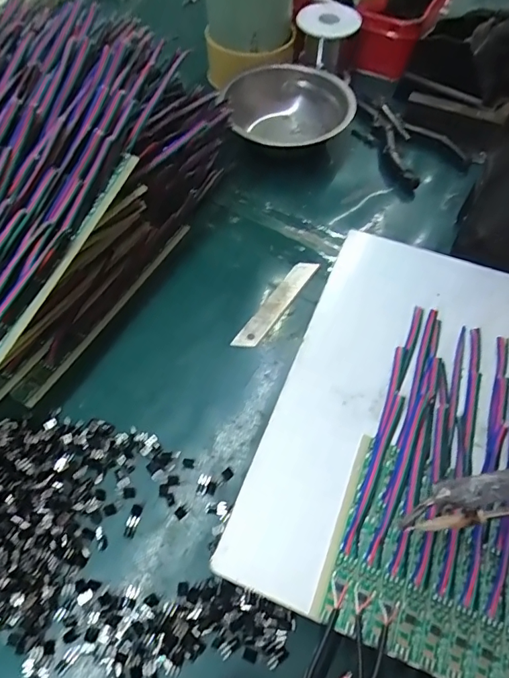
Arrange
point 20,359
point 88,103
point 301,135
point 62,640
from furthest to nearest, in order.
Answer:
point 301,135, point 20,359, point 88,103, point 62,640

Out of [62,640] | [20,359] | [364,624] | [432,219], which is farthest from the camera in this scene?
[432,219]

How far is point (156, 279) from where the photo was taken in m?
0.38

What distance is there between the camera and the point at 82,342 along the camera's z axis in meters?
0.34

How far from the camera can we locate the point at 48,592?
0.829ft

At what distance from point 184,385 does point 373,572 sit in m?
0.17

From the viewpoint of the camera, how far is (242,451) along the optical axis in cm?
29.9

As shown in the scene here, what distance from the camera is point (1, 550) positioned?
261 millimetres

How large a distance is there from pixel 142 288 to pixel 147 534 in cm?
18.6

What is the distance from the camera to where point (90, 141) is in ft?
0.93

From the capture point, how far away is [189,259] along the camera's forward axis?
38.6cm

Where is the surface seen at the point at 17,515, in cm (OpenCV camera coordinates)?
(-14.1, 10.4, 27.0)

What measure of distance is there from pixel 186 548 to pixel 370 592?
106 millimetres

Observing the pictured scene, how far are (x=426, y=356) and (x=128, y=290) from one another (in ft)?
0.75

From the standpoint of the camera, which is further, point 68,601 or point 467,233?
point 467,233

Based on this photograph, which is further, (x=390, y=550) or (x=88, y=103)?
(x=88, y=103)

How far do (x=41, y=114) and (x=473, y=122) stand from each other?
1.269ft

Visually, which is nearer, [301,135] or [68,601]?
[68,601]

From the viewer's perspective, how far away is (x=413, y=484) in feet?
0.83

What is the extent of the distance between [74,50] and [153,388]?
0.772 ft

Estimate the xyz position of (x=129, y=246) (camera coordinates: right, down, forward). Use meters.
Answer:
(-0.097, -0.072, 0.355)

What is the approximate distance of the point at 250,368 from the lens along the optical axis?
33.2 cm

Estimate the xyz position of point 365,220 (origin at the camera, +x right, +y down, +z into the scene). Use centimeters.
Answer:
(10.0, -10.6, 40.8)
